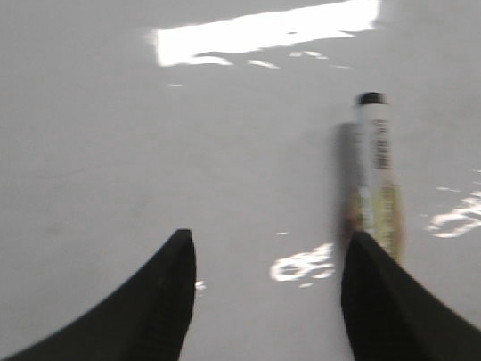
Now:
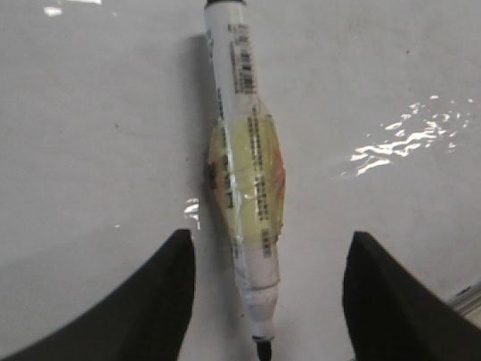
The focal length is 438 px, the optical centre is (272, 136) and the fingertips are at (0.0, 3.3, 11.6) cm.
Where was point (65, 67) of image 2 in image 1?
[256, 147]
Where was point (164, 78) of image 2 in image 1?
[319, 155]
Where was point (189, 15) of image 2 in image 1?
[338, 109]
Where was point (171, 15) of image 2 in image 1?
[326, 110]
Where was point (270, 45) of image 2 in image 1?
[396, 129]
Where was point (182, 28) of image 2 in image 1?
[333, 118]
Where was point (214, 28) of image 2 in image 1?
[362, 122]
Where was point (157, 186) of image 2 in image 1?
[310, 234]
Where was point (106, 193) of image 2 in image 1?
[277, 237]
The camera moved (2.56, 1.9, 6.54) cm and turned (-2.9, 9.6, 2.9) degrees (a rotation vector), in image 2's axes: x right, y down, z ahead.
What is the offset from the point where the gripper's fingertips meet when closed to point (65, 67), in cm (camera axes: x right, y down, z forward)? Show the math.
Match in image 1: (256, 147)
Lens distortion: small
With the camera's turn undone = (256, 147) rotated by (2.9, -9.6, -2.9) degrees = (181, 127)
Parallax in x = 181 − 65 = 116 px
Pixels from centre = 181 − 272 = -91 px
Depth = (focal length × move right − pixels from centre × move ahead) / parallax = (438 × 2.56 − (-91) × 6.54) / 116 = (1121.28 − (-595.14)) / 116 = 1716.42 / 116 = 14.8 cm
Right of the camera = (x − centre x) × depth / focal length = (65 − 272) × 14.8 / 438 = -7.0 cm
Down from the camera = (y − centre y) × depth / focal length = (67 − 136) × 14.8 / 438 = -2.3 cm
From the fingertips = (right, down, depth) − fingertips = (-7.0, -2.3, 14.8) − (0.0, 3.3, 11.6) = (-7.0, -5.6, 3.2) cm
Between the fingers? no
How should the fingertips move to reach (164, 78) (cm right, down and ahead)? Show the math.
Match in image 1: (319, 155)
Lens distortion: small
With the camera's turn undone = (319, 155) rotated by (2.9, -9.6, -2.9) degrees = (246, 132)
Parallax in x = 246 − 164 = 82 px
Pixels from centre = 246 − 272 = -26 px
Depth = (focal length × move right − pixels from centre × move ahead) / parallax = (438 × 2.56 − (-26) × 6.54) / 82 = (1121.28 − (-170.04)) / 82 = 1291.32 / 82 = 15.7 cm
Right of the camera = (x − centre x) × depth / focal length = (164 − 272) × 15.7 / 438 = -3.9 cm
Down from the camera = (y − centre y) × depth / focal length = (78 − 136) × 15.7 / 438 = -2.1 cm
From the fingertips = (right, down, depth) − fingertips = (-3.9, -2.1, 15.7) − (0.0, 3.3, 11.6) = (-3.9, -5.4, 4.1) cm
Between the fingers? no
